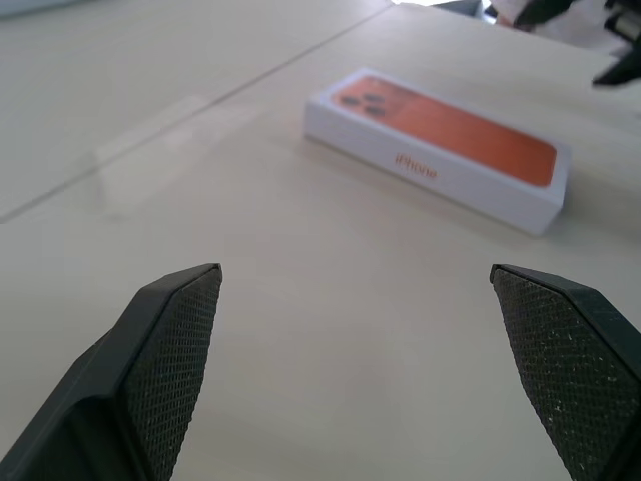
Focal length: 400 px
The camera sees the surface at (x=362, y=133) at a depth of 0.283 meters.
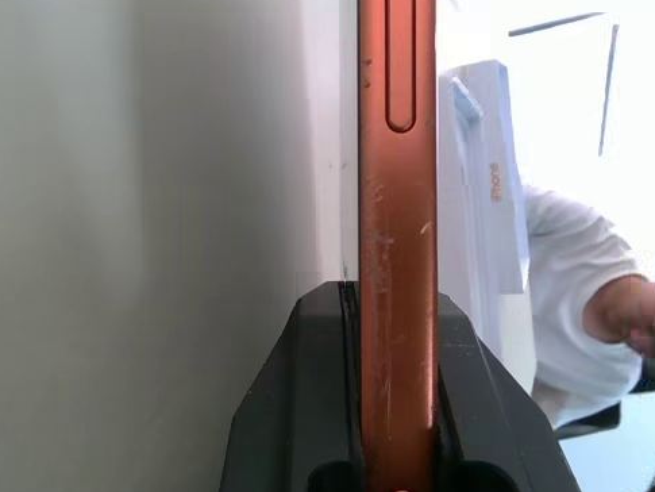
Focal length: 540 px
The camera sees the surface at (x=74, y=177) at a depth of 0.078 meters.
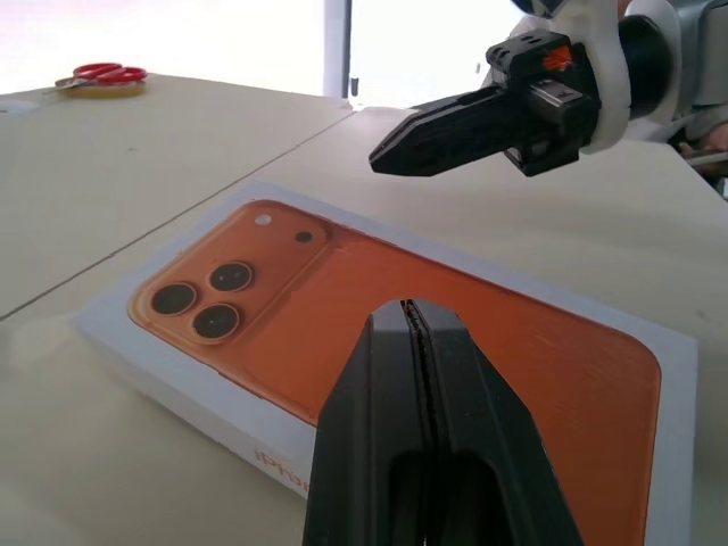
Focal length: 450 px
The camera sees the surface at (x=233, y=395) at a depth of 0.129 meters.
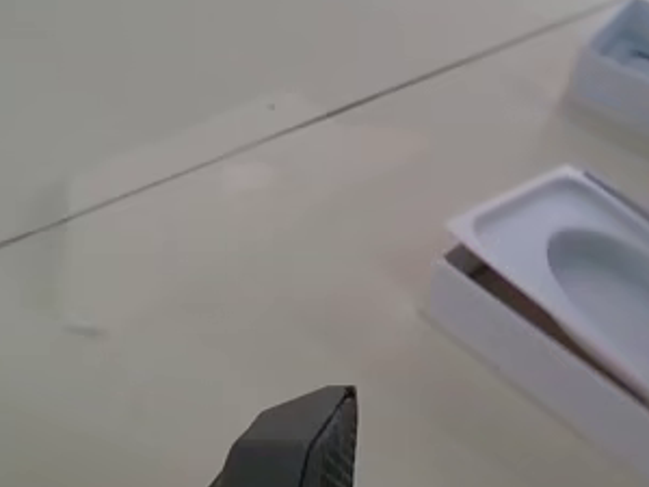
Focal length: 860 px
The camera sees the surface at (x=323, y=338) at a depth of 0.246 meters.
